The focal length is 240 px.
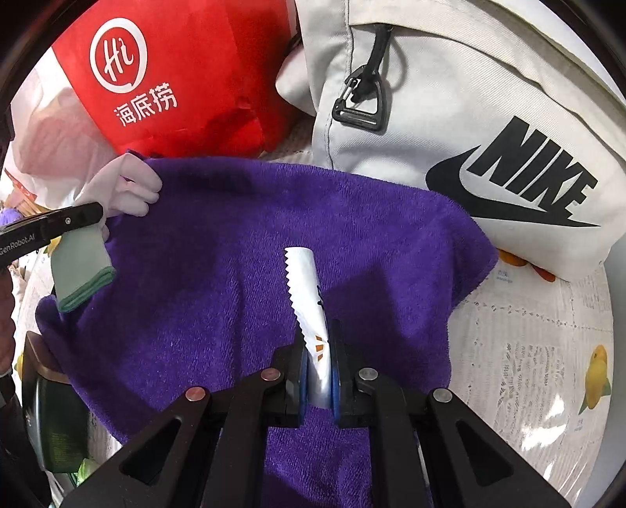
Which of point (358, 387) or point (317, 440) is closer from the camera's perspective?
point (358, 387)

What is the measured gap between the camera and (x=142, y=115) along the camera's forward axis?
14.9 cm

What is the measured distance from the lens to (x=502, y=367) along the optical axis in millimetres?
113

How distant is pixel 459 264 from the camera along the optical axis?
11.6 cm

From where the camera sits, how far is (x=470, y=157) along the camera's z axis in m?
0.098

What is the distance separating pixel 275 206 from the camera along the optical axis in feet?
0.548

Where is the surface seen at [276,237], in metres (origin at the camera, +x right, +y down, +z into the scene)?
(-0.029, -0.020, 0.162)

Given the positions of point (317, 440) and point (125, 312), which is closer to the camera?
point (317, 440)

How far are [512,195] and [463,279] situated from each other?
2.32 inches

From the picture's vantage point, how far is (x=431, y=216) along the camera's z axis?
12.5 cm

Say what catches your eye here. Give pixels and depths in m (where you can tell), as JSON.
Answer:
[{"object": "grey Nike bag", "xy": [488, 117], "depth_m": 0.079}, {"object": "small white sachet", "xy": [307, 289], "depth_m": 0.101}, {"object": "tablecloth", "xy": [548, 351]}]

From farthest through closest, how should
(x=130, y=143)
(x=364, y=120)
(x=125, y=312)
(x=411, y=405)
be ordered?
(x=130, y=143), (x=125, y=312), (x=364, y=120), (x=411, y=405)

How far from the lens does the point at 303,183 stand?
150mm

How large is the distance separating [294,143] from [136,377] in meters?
0.248

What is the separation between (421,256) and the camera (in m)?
0.123

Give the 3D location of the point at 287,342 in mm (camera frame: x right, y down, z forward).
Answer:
(-17, 44, 132)

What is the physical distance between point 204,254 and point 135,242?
0.090m

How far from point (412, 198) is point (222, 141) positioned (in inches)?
6.52
